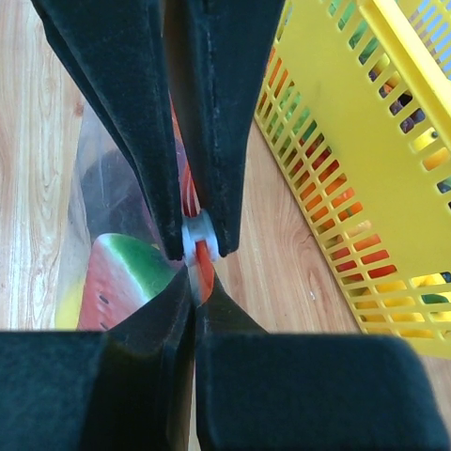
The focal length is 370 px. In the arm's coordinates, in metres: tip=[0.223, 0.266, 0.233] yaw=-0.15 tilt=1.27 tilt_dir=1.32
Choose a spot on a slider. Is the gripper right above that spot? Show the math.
Slider: at (195, 235)
Where the gripper would land: (137, 328)
Gap right in the picture ≈ -0.014 m (measured in the arm's xy plane; from this camera angle, the point appears right of the landing spot)
Gap up in the picture ≈ -0.003 m
Picture right, in the arm's axes = (cos(yaw), sin(yaw)) = (cos(-0.15), sin(-0.15)) = (0.989, -0.149)
Picture up, in the arm's axes = (-sin(yaw), cos(yaw)) = (0.149, 0.989)
Move = gap right · picture right + gap up · picture up = -0.014 · (0.989, -0.149) + (-0.003) · (0.149, 0.989) = (-0.014, -0.001) m
Target = tip + move = (0.223, 0.266) + (-0.014, -0.001) = (0.209, 0.265) m
Distance to move = √((-0.014)² + (-0.001)²) = 0.014 m
Lined up (within 0.02 m)? 0.014 < 0.02, so yes
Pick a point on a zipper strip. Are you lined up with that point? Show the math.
Zipper strip: at (203, 268)
Where the gripper would land: (137, 328)
Gap right in the picture ≈ -0.008 m (measured in the arm's xy plane; from this camera angle, the point appears right of the landing spot)
Gap up in the picture ≈ -0.008 m (measured in the arm's xy plane; from this camera angle, the point appears above the landing spot)
Picture right, in the arm's axes = (cos(yaw), sin(yaw)) = (cos(-0.15), sin(-0.15)) = (0.989, -0.149)
Picture up, in the arm's axes = (-sin(yaw), cos(yaw)) = (0.149, 0.989)
Move = gap right · picture right + gap up · picture up = -0.008 · (0.989, -0.149) + (-0.008) · (0.149, 0.989) = (-0.009, -0.007) m
Target = tip + move = (0.223, 0.266) + (-0.009, -0.007) = (0.214, 0.259) m
Distance to move = √((-0.009)² + (-0.007)²) = 0.011 m
Lined up (within 0.02 m)? 0.011 < 0.02, so yes
